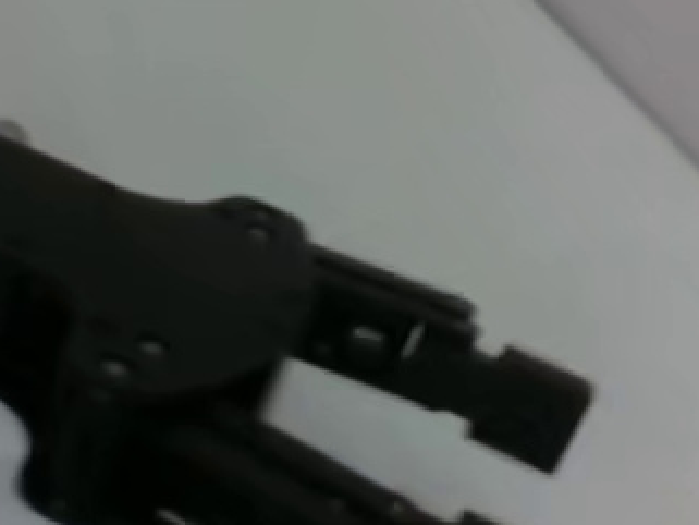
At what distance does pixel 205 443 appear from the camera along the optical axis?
19.6cm

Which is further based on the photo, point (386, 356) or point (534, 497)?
point (534, 497)

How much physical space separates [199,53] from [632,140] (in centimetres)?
17.4

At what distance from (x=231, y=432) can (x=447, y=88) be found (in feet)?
1.15

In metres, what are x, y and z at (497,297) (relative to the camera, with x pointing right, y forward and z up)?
(0.049, 0.440, -0.011)

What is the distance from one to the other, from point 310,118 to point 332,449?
6.50 inches

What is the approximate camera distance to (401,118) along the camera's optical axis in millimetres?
511

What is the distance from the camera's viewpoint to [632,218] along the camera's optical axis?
480 millimetres

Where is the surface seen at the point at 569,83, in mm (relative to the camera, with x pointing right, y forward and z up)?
(89, 543, 73)

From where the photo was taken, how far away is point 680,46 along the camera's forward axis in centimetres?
49.9

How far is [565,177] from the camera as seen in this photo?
49.5cm

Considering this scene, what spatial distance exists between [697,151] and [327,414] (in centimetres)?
19.9

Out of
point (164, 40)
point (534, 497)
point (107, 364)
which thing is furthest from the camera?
point (164, 40)

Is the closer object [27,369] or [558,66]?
[27,369]

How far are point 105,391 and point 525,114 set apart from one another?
360 mm

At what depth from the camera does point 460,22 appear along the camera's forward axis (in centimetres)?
57.0

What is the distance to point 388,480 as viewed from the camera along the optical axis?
0.38 meters

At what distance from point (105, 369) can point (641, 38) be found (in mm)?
376

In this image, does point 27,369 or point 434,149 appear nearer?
point 27,369

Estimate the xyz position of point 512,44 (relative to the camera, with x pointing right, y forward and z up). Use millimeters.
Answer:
(69, 562, 92)

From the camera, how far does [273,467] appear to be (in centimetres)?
19.8

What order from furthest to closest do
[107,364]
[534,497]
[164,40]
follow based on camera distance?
[164,40] > [534,497] > [107,364]

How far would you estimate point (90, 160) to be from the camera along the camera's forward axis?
0.47m
